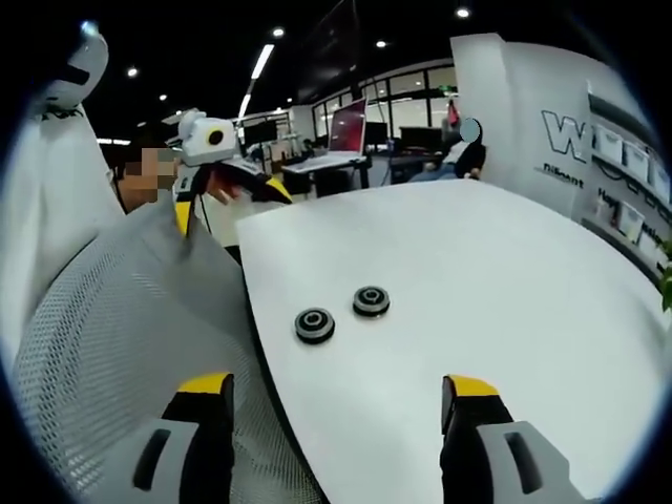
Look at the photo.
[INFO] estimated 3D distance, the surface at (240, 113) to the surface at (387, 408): 497 cm
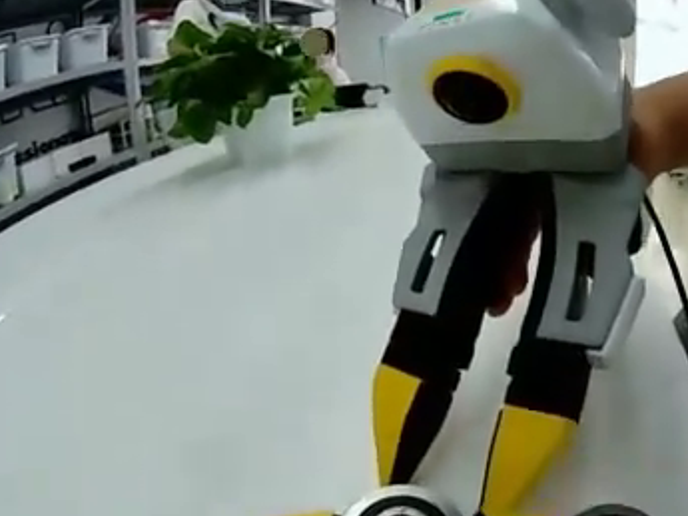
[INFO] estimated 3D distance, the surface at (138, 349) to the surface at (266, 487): 15 cm
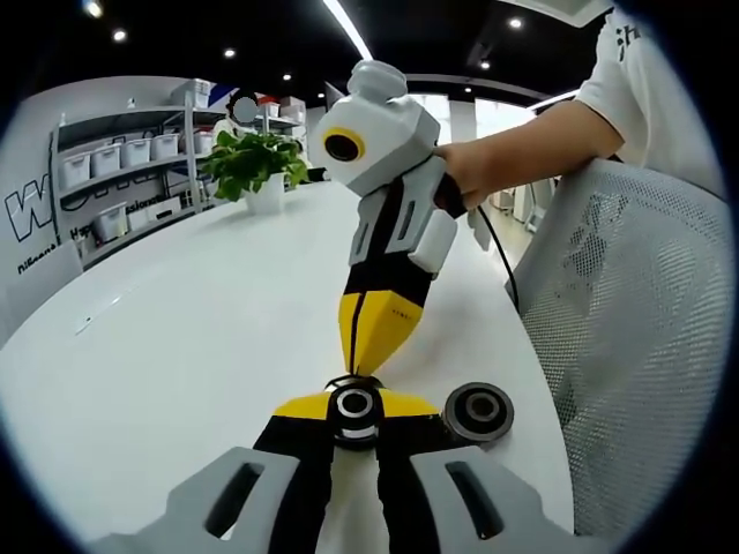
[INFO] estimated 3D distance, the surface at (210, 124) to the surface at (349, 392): 348 cm
